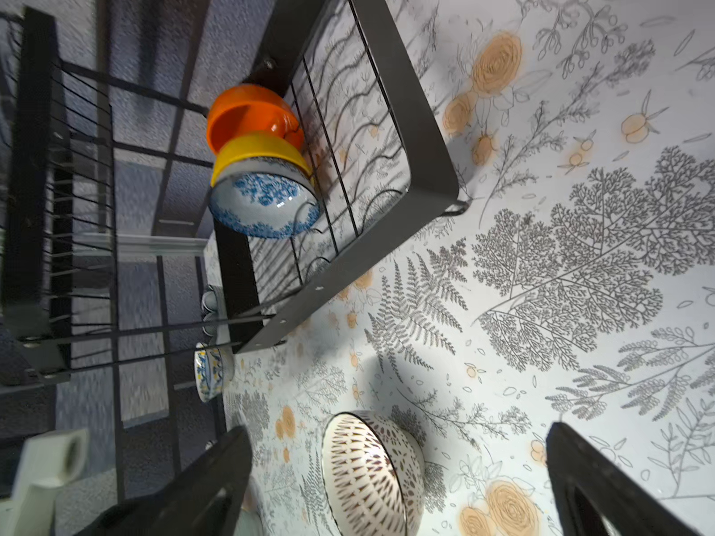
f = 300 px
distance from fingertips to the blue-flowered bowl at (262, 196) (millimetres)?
The fingertips are 373 millimeters from the blue-flowered bowl at (262, 196).

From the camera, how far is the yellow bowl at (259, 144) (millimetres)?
Its depth is about 320 millimeters.

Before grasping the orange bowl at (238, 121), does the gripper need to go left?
Yep.

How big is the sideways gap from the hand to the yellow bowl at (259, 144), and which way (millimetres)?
It comes to 149 millimeters to the left.

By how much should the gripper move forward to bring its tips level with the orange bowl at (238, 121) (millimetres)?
The orange bowl at (238, 121): 371 millimeters.

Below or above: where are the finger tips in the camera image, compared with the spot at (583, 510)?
In the camera image, the finger tips are above the spot at (583, 510).

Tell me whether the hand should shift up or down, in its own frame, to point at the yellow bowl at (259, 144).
For pointing at the yellow bowl at (259, 144), the required vertical shift in the tool frame is up.

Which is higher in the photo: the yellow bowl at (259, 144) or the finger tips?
In the photo, the yellow bowl at (259, 144) appears higher than the finger tips.

